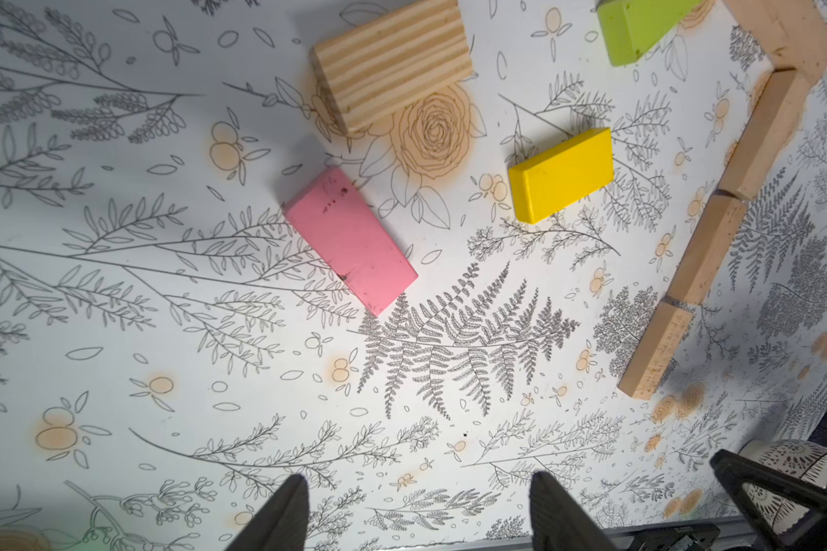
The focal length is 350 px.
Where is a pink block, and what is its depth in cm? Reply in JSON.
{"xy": [349, 240], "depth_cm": 14.8}
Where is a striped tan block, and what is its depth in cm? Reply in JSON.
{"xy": [391, 57], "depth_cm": 13.1}
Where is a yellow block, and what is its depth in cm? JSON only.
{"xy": [561, 173], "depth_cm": 18.0}
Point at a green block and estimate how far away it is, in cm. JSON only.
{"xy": [646, 20], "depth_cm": 16.9}
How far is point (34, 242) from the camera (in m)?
0.12
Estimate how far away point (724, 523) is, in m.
0.51
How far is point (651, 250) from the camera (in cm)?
24.7
